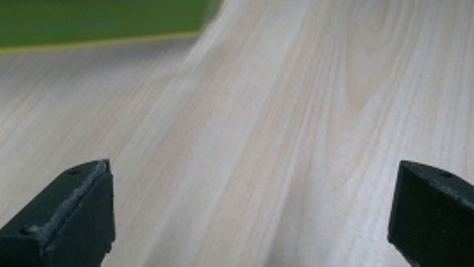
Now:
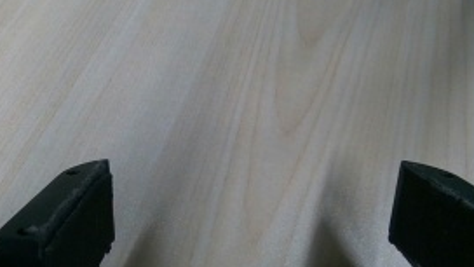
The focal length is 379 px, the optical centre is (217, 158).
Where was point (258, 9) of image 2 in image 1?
[311, 69]
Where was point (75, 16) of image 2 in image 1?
[145, 55]
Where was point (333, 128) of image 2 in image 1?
[376, 187]
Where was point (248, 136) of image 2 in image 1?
[299, 187]
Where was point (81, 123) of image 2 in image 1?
[146, 156]
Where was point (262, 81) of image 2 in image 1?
[313, 136]
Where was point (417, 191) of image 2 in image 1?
on the gripper
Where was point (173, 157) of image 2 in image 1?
[230, 199]
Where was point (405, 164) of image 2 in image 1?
on the gripper
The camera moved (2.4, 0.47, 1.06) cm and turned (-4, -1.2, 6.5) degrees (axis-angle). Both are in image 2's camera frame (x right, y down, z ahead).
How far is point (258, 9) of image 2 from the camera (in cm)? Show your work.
In image 1: (311, 69)
Lens distortion: small
With the camera's turn undone = (311, 69) rotated by (4, 1.2, -6.5) degrees = (309, 29)
Shift in x = 309 - 258 = 51 px
Pixels from centre = 309 - 217 = 92 px
Depth = (focal length * move right - pixels from centre * move ahead) / shift = (379 * 2.4 - 92 * 1.06) / 51 = (909.6 - 97.52) / 51 = 812.08 / 51 = 15.9 cm
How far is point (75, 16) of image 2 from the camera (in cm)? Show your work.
In image 1: (145, 55)
Lens distortion: small
With the camera's turn undone = (145, 55) rotated by (4, 1.2, -6.5) degrees = (139, 35)
Shift in x = 139 - 75 = 64 px
Pixels from centre = 139 - 217 = -78 px
Depth = (focal length * move right - pixels from centre * move ahead) / shift = (379 * 2.4 - (-78) * 1.06) / 64 = (909.6 - (-82.68)) / 64 = 992.28 / 64 = 15.5 cm
